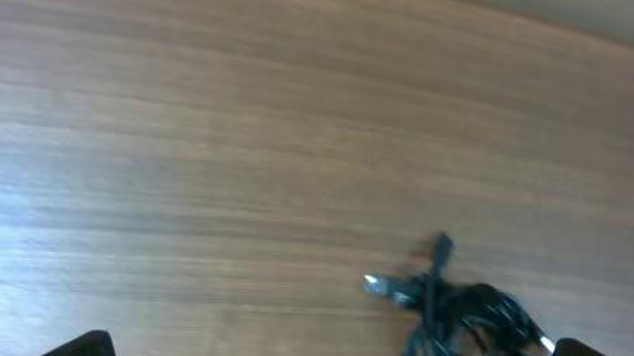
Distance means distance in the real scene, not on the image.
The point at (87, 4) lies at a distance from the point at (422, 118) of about 262mm.
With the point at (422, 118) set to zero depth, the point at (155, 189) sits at -53mm.
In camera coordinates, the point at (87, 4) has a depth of 335mm.
